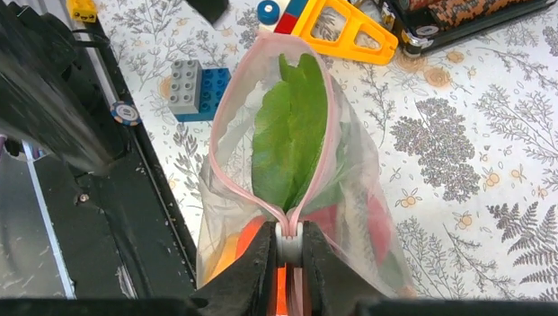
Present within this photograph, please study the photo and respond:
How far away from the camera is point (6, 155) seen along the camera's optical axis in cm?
49.7

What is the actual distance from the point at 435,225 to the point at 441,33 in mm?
232

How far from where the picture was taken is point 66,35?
417 mm

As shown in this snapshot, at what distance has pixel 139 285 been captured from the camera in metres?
0.411

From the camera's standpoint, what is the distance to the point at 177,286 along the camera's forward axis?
406 mm

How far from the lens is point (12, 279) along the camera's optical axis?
16.85 inches

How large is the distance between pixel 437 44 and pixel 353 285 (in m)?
0.458

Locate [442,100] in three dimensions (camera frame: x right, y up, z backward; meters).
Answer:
(0.196, 0.068, -0.464)

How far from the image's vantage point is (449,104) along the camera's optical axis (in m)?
0.460

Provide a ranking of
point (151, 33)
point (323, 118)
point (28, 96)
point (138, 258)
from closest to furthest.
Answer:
point (28, 96), point (323, 118), point (138, 258), point (151, 33)

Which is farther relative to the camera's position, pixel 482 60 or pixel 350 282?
pixel 482 60

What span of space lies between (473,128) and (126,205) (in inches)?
16.24

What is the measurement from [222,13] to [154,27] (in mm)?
426

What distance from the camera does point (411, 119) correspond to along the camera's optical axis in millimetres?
458

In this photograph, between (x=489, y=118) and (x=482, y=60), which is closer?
(x=489, y=118)

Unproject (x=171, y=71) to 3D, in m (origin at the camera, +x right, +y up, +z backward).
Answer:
(-0.142, 0.114, -0.526)

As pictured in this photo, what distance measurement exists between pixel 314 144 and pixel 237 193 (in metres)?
0.036

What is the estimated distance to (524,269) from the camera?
1.232ft

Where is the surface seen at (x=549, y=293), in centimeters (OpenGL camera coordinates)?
(26.8, -13.3, -36.4)

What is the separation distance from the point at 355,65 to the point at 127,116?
29.7cm

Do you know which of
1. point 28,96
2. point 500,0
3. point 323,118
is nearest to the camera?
point 28,96

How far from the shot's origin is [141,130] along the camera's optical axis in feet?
1.674

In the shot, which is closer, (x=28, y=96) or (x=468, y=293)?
(x=28, y=96)
